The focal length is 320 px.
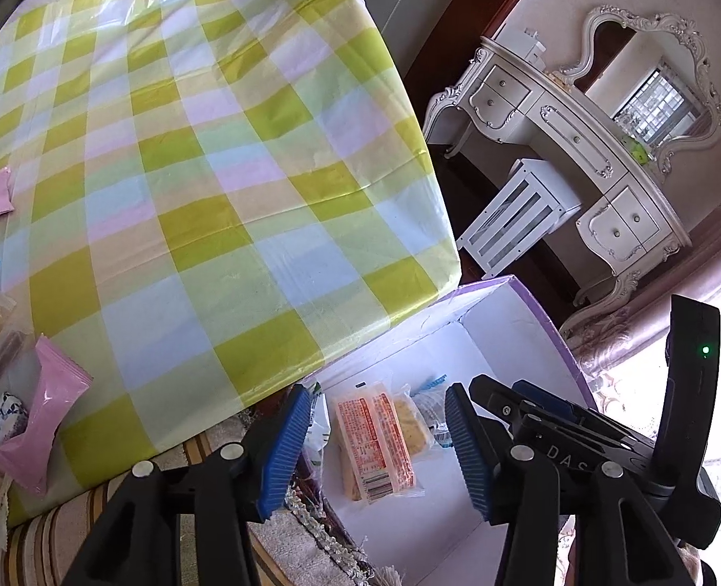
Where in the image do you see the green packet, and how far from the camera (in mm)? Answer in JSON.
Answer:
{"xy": [319, 419], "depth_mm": 249}

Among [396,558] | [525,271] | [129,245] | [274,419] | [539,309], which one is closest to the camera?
[274,419]

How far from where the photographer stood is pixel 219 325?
170 millimetres

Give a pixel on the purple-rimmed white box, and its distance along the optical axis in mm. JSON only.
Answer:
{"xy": [531, 301], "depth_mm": 342}

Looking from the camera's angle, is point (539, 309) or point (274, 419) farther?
point (539, 309)

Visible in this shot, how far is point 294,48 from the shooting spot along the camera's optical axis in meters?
0.262

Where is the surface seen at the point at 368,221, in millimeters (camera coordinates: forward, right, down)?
(260, 7, -60)

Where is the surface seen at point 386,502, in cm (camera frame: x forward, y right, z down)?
(26.1, 2.3, 20.6)

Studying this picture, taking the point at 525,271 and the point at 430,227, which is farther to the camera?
the point at 525,271

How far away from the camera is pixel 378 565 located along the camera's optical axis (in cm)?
22.2

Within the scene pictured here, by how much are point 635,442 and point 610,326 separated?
115.1 centimetres

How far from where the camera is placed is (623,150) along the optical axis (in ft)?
2.494

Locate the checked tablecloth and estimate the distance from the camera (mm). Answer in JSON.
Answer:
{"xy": [198, 178], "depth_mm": 220}

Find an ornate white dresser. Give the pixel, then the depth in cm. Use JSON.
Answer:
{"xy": [582, 142], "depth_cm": 88.2}

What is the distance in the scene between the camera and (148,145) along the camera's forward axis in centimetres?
21.9

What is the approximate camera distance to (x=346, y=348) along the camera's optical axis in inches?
7.88

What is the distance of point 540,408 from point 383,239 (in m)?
0.173

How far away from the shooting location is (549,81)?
0.856 meters

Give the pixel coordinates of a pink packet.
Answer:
[44, 409]

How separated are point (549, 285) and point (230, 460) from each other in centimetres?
178.5

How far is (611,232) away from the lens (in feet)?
2.981

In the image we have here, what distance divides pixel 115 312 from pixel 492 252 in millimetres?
1245
